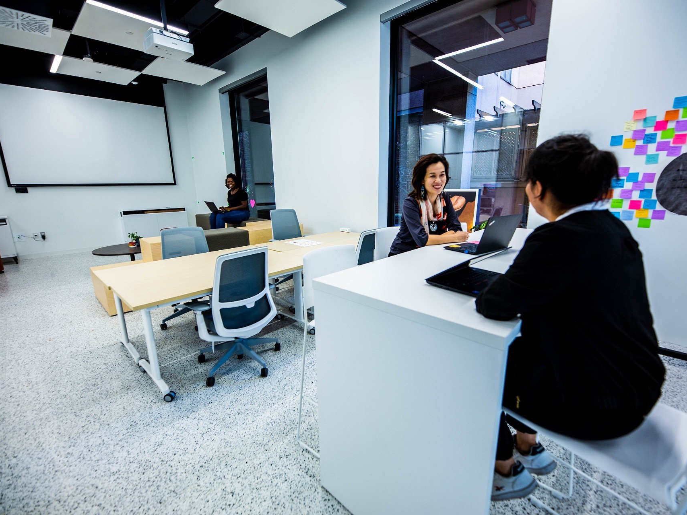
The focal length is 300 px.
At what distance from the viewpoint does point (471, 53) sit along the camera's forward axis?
125 inches

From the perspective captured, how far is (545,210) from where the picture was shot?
0.95 m

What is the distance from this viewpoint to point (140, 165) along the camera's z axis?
684cm

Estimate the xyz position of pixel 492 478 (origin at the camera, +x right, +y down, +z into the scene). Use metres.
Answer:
(0.42, 0.62, 0.84)

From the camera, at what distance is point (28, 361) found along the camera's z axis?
252cm

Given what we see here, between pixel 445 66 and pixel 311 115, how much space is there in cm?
192

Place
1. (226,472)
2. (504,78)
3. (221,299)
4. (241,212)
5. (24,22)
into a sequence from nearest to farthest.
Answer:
(226,472) → (221,299) → (504,78) → (24,22) → (241,212)

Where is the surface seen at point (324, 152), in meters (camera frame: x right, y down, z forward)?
(-0.27, -1.51, 4.39)

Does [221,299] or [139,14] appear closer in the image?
[221,299]

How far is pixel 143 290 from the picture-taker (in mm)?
1950

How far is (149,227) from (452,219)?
6842mm

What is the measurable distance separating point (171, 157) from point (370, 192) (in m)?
5.66

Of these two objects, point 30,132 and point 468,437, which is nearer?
point 468,437

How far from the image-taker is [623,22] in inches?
79.3

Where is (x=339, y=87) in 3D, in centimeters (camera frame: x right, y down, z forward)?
(-4, -222, 397)

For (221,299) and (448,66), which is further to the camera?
(448,66)

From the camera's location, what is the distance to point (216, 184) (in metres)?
6.87

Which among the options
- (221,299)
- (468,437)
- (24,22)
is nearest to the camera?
(468,437)

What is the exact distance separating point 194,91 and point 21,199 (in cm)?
385

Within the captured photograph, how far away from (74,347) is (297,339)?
6.30ft

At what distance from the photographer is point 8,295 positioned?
158 inches

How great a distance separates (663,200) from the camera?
2056 mm

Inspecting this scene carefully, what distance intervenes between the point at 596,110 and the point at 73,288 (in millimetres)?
6061
